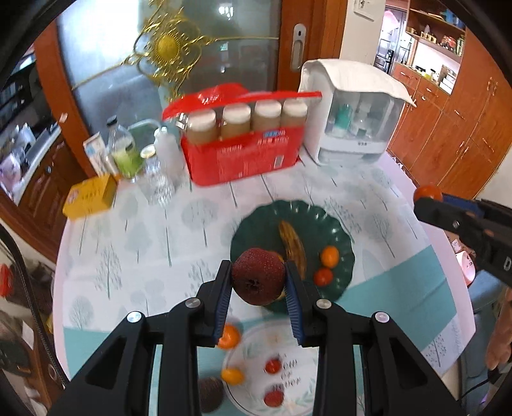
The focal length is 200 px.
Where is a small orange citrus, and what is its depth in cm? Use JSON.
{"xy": [330, 256], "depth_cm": 34.1}
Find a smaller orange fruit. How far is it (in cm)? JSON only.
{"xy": [233, 375], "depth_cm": 23.3}
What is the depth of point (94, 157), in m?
0.434
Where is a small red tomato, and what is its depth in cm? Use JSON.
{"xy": [323, 276], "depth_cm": 32.8}
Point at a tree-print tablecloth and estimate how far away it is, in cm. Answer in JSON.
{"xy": [154, 237], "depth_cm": 39.7}
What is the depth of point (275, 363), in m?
0.251
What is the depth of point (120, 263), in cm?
35.5
